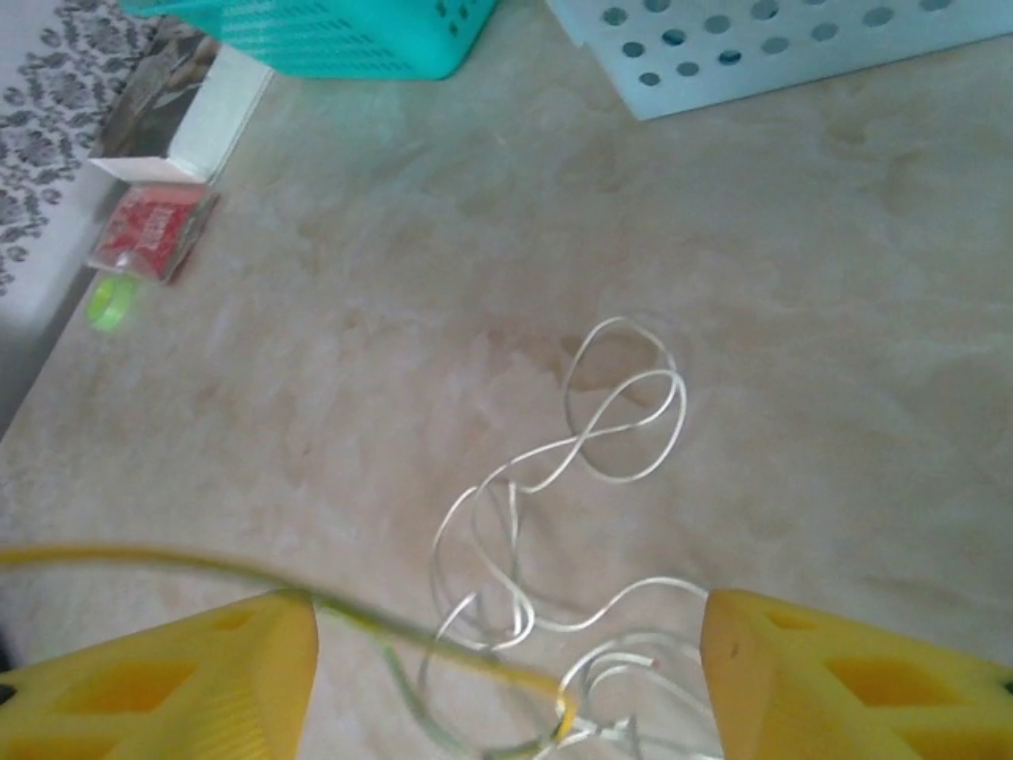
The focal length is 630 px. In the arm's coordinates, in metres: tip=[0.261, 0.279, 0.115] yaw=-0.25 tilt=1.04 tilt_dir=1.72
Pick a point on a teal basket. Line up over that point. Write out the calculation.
Teal basket: pixel (304, 38)
Going straight down, the gripper lands at: (716, 655)
Gap right in the picture ≈ -0.160 m
Gap up in the picture ≈ 0.320 m
Picture right, in the arm's axes = (cos(yaw), sin(yaw)) = (cos(-0.25), sin(-0.25)) = (0.969, -0.247)
Picture up, in the arm's axes = (-sin(yaw), cos(yaw)) = (0.247, 0.969)
Move = gap right × picture right + gap up × picture up = -0.160 × (0.969, -0.247) + 0.320 × (0.247, 0.969) = (-0.076, 0.350) m
New position = tip + move = (0.261, 0.279) + (-0.076, 0.350) = (0.185, 0.629) m
Length of the move = √((-0.076)² + 0.350²) = 0.358 m
Already lined up (within 0.02 m)? 0.358 ≥ 0.02, so no
